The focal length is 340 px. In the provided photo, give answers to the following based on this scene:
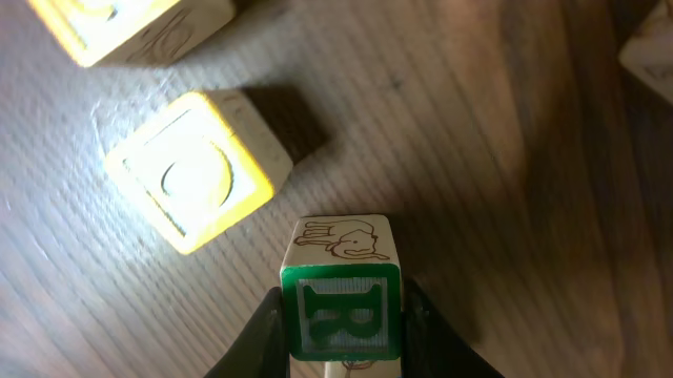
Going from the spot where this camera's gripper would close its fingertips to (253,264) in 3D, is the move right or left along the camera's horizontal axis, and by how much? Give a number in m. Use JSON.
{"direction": "left", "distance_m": 0.027}

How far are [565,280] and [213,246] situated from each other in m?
0.12

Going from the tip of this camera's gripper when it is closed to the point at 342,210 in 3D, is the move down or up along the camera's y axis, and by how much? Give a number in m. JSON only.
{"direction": "up", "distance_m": 0.027}

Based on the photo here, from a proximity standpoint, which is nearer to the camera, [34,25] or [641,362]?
[34,25]

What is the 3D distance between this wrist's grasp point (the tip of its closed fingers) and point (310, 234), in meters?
0.02

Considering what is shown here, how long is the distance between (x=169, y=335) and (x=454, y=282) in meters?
0.11

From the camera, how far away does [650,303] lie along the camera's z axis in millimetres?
119

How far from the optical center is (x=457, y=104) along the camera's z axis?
10.0cm

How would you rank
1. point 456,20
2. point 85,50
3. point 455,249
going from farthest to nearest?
1. point 455,249
2. point 456,20
3. point 85,50

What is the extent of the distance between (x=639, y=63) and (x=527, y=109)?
2.9 cm

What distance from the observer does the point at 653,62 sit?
0.09m

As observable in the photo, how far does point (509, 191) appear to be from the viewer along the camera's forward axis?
0.354ft

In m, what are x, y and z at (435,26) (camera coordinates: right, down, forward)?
(0.029, -0.045, 0.094)

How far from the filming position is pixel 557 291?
4.66 inches

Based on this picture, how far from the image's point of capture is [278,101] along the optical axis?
0.333 feet

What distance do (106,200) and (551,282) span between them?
15.4cm

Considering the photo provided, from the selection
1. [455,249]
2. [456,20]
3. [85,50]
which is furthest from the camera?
[455,249]

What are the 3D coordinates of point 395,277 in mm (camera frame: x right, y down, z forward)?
(15, 22, 82)

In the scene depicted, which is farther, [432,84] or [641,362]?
[641,362]

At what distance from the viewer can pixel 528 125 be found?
4.00 inches

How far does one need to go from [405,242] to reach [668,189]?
8.3 cm

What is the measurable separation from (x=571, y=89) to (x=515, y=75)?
17 mm

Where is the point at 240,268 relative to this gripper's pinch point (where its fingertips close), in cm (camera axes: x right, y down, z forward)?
(-3.2, -0.7, 2.4)

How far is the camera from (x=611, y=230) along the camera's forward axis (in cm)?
11.1

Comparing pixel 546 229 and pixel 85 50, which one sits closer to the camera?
pixel 85 50

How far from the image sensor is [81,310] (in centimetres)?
12.6

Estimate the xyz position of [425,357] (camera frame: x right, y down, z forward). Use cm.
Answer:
(1.8, 3.2, 6.5)
